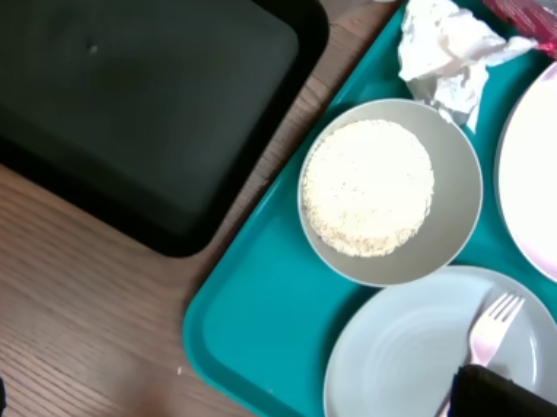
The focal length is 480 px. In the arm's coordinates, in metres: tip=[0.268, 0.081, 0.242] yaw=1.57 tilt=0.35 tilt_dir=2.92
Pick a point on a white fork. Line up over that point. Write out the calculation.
White fork: pixel (486, 336)
Going straight down, the gripper lands at: (199, 222)
Offset right in the picture ≈ 0.218 m
Offset up in the picture ≈ -0.087 m
Picture right, in the arm's axes = (cos(yaw), sin(yaw)) = (cos(1.57), sin(1.57)) = (0.001, 1.000)
Picture up, in the arm's axes = (-sin(yaw), cos(yaw)) = (-1.000, 0.001)
Move = offset right · picture right + offset up · picture up = 0.218 · (0.001, 1.000) + (-0.087) · (-1.000, 0.001) = (0.087, 0.218) m
Target = tip + move = (0.268, 0.081) + (0.087, 0.218) = (0.355, 0.299) m
Distance to move = √(0.087² + 0.218²) = 0.235 m
Already lined up (within 0.02 m)? 0.235 ≥ 0.02, so no
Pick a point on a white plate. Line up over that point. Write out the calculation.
White plate: pixel (403, 344)
Going straight down, the gripper lands at: (199, 222)
Offset right in the picture ≈ 0.155 m
Offset up in the picture ≈ -0.094 m
Picture right, in the arm's axes = (cos(yaw), sin(yaw)) = (cos(1.57), sin(1.57)) = (0.001, 1.000)
Picture up, in the arm's axes = (-sin(yaw), cos(yaw)) = (-1.000, 0.001)
Move = offset right · picture right + offset up · picture up = 0.155 · (0.001, 1.000) + (-0.094) · (-1.000, 0.001) = (0.094, 0.155) m
Target = tip + move = (0.268, 0.081) + (0.094, 0.155) = (0.362, 0.236) m
Distance to move = √(0.094² + 0.155²) = 0.181 m
Already lined up (within 0.02 m)? 0.181 ≥ 0.02, so no
